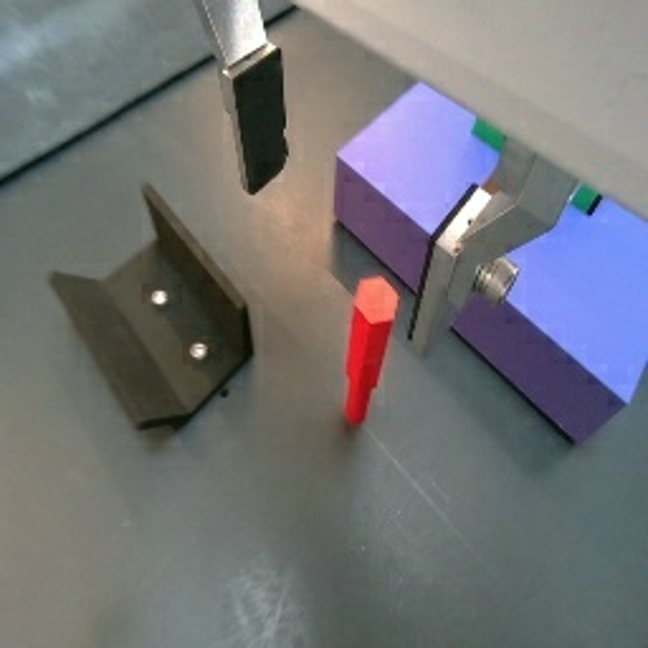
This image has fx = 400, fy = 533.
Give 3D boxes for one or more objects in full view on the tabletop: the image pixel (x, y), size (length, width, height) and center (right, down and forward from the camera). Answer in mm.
red hexagonal peg: [375, 302], [20, 20, 99], [24, 20, 234] mm
black metal bracket: [168, 327], [118, 85, 48], [-121, -6, 276] mm

